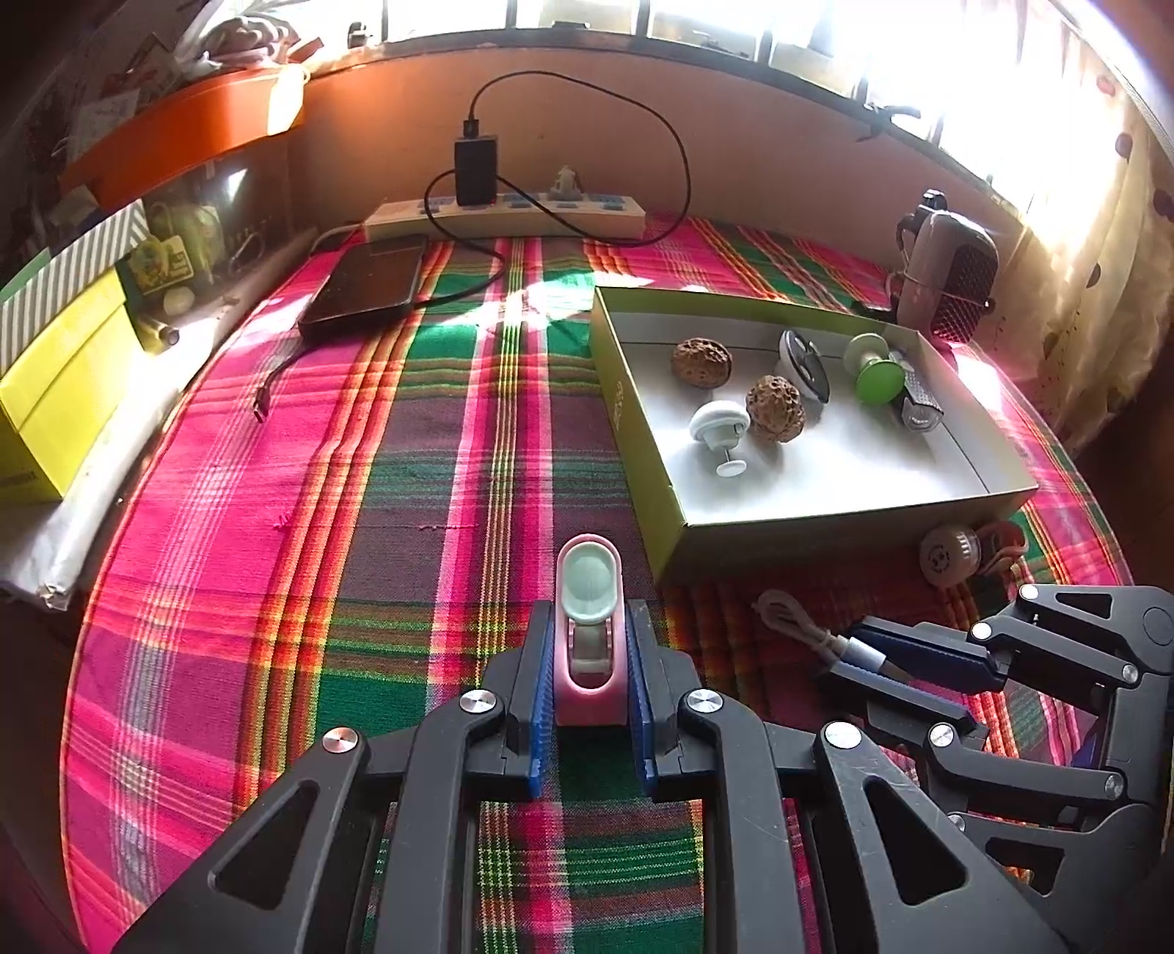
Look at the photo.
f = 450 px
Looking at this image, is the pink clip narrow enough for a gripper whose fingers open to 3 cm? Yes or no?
yes
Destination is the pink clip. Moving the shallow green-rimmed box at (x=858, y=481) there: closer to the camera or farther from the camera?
closer
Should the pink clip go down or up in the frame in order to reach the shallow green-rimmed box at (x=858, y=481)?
up
